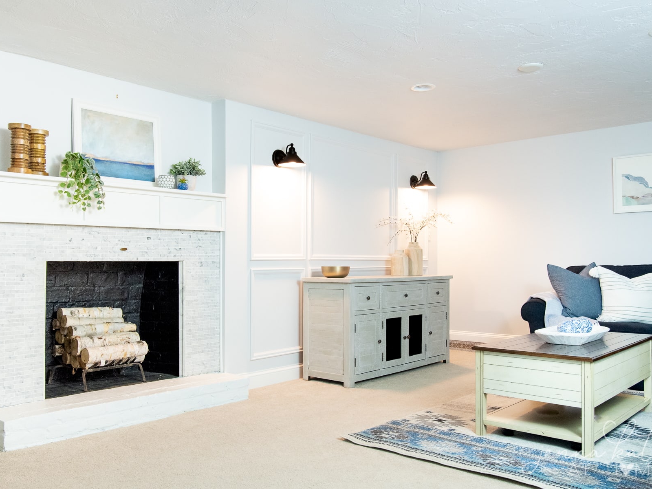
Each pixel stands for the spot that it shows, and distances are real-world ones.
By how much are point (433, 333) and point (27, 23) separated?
410cm

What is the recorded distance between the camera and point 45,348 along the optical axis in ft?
12.4

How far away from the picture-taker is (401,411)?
3.70 meters

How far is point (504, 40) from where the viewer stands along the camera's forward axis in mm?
3292

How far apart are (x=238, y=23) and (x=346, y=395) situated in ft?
8.79

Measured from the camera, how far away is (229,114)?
4456 millimetres

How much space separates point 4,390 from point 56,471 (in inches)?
33.0

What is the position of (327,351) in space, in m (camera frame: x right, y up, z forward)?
(0.01, -0.88, 4.63)

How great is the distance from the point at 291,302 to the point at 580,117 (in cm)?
312

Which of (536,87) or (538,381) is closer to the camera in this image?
(538,381)

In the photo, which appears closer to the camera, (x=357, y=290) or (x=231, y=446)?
(x=231, y=446)

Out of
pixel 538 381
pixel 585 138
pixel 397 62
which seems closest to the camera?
pixel 538 381

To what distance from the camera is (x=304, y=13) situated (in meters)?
2.89

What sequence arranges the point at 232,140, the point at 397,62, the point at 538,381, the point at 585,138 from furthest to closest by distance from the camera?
the point at 585,138 → the point at 232,140 → the point at 397,62 → the point at 538,381

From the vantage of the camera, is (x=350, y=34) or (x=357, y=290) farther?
(x=357, y=290)

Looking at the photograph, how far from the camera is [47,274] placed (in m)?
3.81

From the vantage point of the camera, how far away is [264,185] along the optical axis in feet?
15.5

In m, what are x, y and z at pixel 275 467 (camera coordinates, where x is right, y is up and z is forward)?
(-0.25, -1.08, 2.71)

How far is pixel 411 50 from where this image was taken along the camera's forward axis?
11.2ft

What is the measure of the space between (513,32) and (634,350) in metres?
2.01

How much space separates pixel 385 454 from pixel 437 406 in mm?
1012

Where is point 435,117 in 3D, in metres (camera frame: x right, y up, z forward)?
(0.98, 1.14, 5.06)

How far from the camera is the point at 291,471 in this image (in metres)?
2.66
